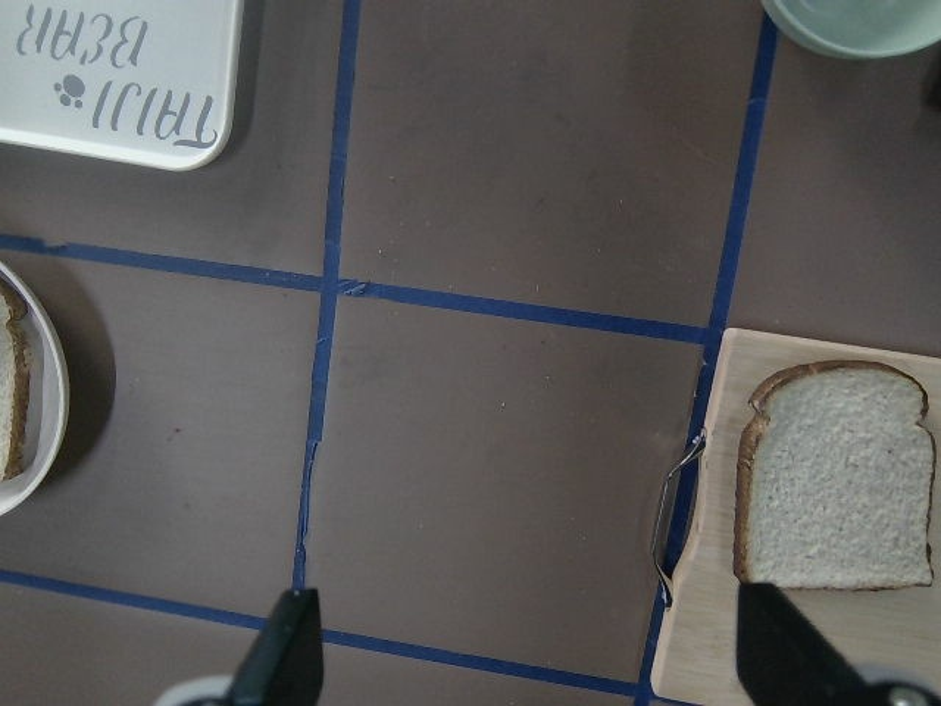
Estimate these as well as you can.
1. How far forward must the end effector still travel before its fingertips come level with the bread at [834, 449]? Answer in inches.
around 8.8 in
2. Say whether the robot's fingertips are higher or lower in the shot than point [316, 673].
higher
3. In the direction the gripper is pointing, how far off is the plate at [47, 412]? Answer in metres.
around 0.294 m
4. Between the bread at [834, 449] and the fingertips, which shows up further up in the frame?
the bread at [834, 449]
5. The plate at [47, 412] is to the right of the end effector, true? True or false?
false
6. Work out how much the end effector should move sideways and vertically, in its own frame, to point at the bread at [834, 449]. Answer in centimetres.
right by 19.0 cm; down by 2.1 cm
